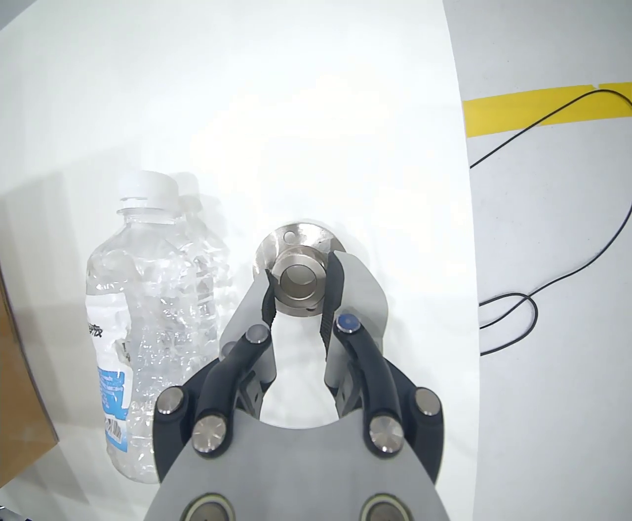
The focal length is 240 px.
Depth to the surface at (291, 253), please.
11.8cm
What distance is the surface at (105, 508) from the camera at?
24.7cm
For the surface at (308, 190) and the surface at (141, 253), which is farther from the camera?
The surface at (308, 190)
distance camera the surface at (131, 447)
12.9cm
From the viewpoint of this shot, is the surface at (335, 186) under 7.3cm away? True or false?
False
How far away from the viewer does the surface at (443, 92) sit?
12.3cm
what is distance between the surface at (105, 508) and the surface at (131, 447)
25.0cm
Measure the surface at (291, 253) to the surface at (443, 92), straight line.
12.4cm
